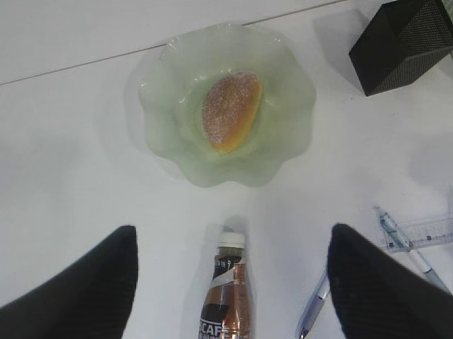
The bread at <231, 100> has a width of 6.6 cm.
The longest visible dimension of the bread at <231, 100> is 10.4 cm.
Of the black pen holder at <408, 37> and the coffee bottle at <225, 312>, the more distant from the viewpoint is the black pen holder.
